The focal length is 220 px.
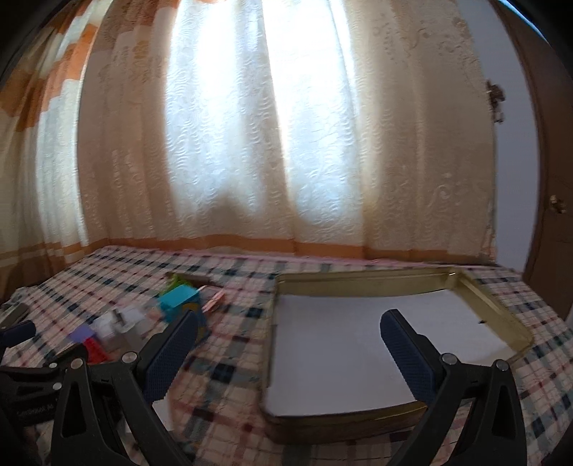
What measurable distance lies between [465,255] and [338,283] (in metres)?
0.365

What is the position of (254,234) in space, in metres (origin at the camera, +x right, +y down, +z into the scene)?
(-0.073, -0.026, 0.465)

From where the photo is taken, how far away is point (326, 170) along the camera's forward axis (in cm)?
37.9

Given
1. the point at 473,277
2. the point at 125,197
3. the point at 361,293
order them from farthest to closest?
the point at 125,197 > the point at 473,277 > the point at 361,293

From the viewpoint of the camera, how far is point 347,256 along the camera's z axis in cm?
44.3

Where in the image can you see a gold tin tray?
(476, 290)

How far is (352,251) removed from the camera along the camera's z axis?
1.442 ft

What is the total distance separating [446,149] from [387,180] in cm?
14.5

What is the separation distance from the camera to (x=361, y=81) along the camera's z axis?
33.0 centimetres

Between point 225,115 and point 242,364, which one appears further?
point 225,115

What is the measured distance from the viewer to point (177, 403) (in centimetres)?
14.3

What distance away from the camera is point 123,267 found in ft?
1.338

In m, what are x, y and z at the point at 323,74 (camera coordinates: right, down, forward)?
(0.063, -0.316, 0.307)

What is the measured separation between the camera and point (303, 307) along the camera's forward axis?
281 mm

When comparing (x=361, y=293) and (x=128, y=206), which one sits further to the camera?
(x=128, y=206)

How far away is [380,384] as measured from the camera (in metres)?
0.163

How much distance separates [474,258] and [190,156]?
702 millimetres

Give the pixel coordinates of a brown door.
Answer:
(553, 179)

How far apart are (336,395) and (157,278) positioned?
14.58 inches
